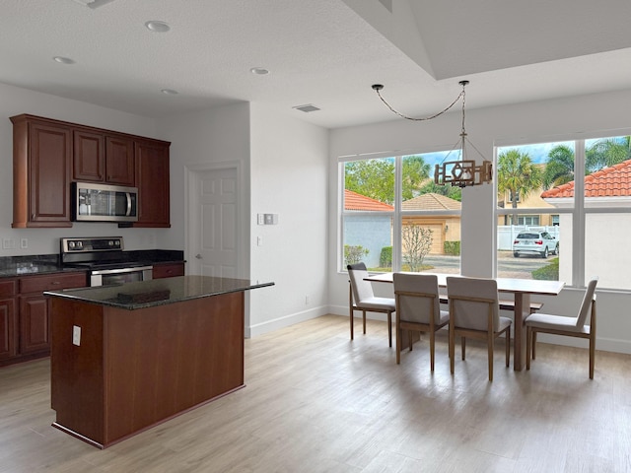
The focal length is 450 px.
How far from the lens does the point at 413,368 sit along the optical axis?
4.17m

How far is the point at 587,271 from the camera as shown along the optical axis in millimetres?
4984

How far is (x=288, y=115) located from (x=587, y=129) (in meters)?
3.45

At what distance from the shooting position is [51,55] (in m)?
3.75

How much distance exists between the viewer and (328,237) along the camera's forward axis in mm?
6762

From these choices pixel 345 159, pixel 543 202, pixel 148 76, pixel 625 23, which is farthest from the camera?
pixel 345 159

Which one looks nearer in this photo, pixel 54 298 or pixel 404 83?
pixel 54 298

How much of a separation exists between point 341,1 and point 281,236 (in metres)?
3.33

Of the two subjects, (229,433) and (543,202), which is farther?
(543,202)

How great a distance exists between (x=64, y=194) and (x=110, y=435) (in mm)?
3014

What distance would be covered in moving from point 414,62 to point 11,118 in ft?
13.1

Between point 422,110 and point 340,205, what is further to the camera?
point 340,205

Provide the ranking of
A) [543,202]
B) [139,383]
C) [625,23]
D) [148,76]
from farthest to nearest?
[543,202]
[148,76]
[625,23]
[139,383]

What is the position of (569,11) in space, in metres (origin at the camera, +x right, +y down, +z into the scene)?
(1.97, -1.75, 3.52)

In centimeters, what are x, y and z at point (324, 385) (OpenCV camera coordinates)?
(8, 123, 372)

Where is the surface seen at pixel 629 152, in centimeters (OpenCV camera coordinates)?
(331, -89, 477)

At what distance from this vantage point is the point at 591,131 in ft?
16.0

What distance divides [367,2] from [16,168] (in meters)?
3.83

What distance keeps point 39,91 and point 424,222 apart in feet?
15.6

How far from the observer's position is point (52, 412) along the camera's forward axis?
3178mm

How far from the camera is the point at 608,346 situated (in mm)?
4801

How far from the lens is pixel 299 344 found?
496cm

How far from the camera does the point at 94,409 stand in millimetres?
2723
